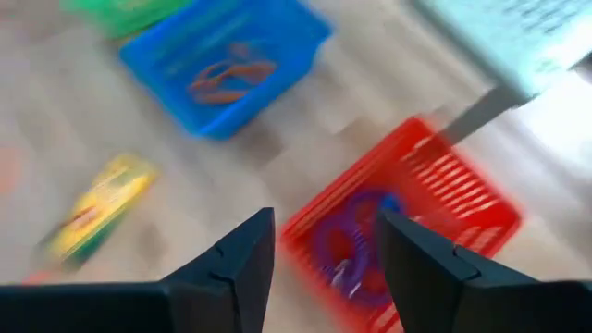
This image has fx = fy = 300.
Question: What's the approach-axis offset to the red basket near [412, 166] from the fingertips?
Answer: Roughly 164 mm.

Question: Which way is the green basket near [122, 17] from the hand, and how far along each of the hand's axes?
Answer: I'd say 197 mm left, 92 mm up and 246 mm forward.

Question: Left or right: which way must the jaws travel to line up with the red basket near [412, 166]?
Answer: My answer: right.

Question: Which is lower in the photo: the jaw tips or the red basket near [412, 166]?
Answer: In the photo, the jaw tips appear lower than the red basket near [412, 166].

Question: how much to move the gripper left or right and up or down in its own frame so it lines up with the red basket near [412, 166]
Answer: The in-plane displacement from the gripper axis to the red basket near [412, 166] amounts to 92 mm right and 43 mm down.

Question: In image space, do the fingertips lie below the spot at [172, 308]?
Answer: No.

